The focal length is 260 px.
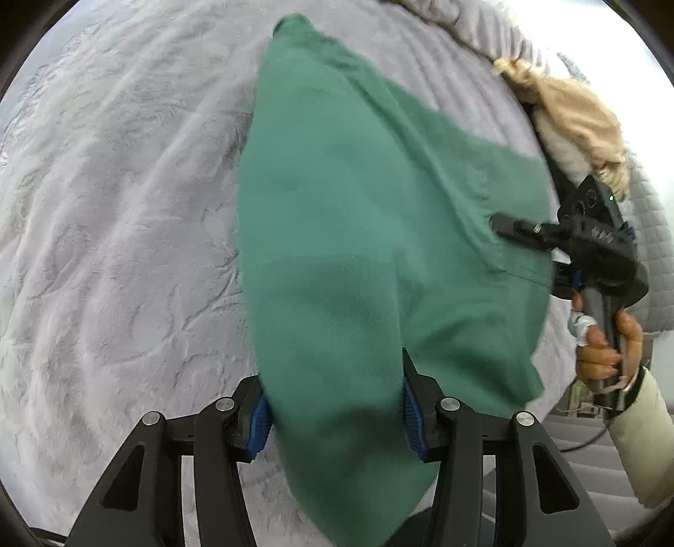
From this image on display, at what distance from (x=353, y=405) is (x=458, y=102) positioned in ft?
1.326

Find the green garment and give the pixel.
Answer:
(362, 236)

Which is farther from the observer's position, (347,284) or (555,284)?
(555,284)

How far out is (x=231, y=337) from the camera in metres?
0.128

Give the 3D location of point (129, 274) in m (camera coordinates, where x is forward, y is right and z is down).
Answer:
(0.106, -0.112, -0.006)

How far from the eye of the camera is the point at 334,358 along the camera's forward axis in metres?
0.097

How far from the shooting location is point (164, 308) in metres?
0.114

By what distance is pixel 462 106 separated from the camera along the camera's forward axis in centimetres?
28.4

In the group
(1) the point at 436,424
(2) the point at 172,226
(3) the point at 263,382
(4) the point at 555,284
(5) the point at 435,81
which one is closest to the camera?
(1) the point at 436,424

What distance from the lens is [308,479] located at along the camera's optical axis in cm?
9.5

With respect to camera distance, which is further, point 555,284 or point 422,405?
point 555,284

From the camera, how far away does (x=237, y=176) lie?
0.138m

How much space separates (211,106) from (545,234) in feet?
0.866

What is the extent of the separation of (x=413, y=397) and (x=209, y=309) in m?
0.107

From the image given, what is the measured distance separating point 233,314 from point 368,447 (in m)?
0.094

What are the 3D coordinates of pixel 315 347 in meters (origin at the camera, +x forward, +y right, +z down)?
(0.098, -0.009, 0.024)

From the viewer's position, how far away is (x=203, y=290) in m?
0.124

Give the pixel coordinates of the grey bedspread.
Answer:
[118, 219]

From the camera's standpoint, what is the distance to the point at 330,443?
9.4 centimetres
